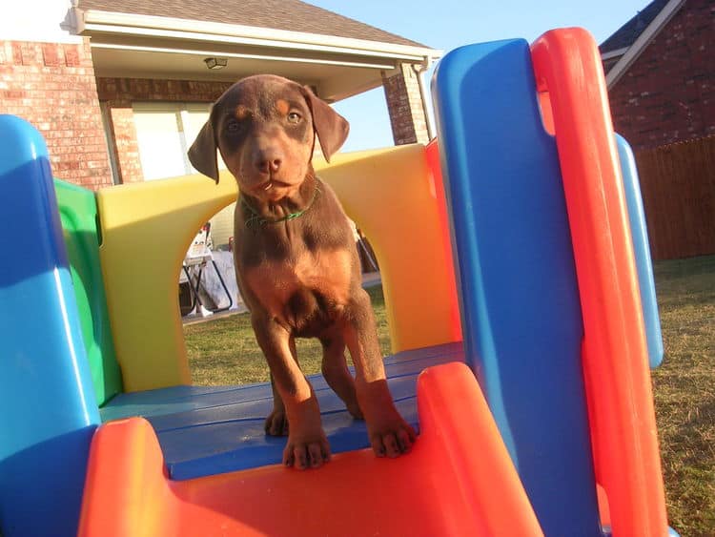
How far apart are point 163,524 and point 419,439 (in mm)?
797

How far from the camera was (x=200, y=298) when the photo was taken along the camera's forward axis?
1295cm

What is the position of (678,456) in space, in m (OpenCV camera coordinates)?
(1.66, 0.97, 3.52)

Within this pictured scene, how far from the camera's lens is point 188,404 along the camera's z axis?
3188 mm

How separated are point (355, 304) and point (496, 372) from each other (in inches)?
20.6

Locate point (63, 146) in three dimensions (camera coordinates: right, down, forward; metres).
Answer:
(-3.96, -1.65, 9.17)

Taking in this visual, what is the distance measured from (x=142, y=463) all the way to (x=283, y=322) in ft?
2.15

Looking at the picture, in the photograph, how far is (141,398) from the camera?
11.7 ft

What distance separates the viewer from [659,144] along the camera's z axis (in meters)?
18.6

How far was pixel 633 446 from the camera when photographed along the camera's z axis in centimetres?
199

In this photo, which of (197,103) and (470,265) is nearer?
(470,265)

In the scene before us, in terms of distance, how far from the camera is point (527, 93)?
7.11 ft

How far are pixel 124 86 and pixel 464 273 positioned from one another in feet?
40.2

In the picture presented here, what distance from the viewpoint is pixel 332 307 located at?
92.3 inches

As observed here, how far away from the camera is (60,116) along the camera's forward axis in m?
9.16

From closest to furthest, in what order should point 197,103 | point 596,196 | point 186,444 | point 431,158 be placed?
point 596,196 → point 186,444 → point 431,158 → point 197,103

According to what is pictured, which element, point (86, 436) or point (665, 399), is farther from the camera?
point (665, 399)

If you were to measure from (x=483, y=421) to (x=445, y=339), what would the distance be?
2.15m

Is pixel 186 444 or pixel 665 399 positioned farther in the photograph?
pixel 665 399

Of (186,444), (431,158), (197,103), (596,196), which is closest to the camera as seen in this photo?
(596,196)

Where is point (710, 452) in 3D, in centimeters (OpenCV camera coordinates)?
(182, 95, 351)

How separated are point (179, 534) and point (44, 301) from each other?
865 millimetres

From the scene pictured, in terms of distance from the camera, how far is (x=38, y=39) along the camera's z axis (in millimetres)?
9164
